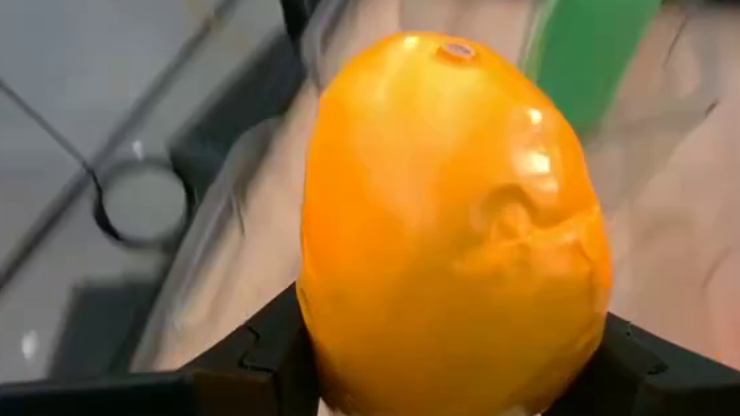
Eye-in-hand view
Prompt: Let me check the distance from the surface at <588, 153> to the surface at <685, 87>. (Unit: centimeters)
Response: 12.6 centimeters

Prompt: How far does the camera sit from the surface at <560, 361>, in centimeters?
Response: 6.5 centimeters

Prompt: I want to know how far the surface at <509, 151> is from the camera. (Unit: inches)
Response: 2.4 inches

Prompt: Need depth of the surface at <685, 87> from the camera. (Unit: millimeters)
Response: 373 millimeters

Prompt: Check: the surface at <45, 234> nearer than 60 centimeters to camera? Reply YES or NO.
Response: NO

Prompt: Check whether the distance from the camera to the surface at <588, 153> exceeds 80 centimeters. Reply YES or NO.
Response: NO

